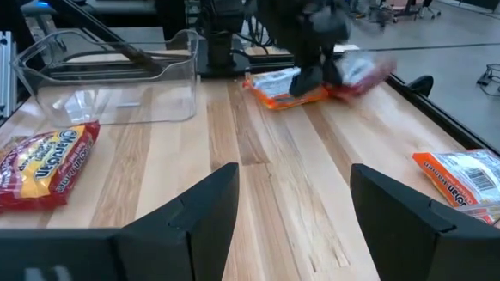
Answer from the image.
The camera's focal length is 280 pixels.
(1) If the arm slides the red-edged packet at (38, 164) to the left in the image, does that move it toward or away from the orange-edged packet at (269, 84)?
Solution: Away from.
(2) A tray lid slides in from the camera's right side. Which is hidden last: the orange-edged packet at (269, 84) or the red-edged packet at (38, 164)?
Solution: The red-edged packet.
(3) If two balls were rolled at equal speed straight from the camera, one to the red-edged packet at (38, 164) and one to the orange-edged packet at (269, 84), which object would be hit first, the orange-edged packet at (269, 84) or the red-edged packet at (38, 164)?
Solution: The red-edged packet.
(4) Viewing this photo on a small screen that starts at the top and scrolls down, which of the red-edged packet at (38, 164) or the orange-edged packet at (269, 84) comes into view last?
Solution: The red-edged packet.
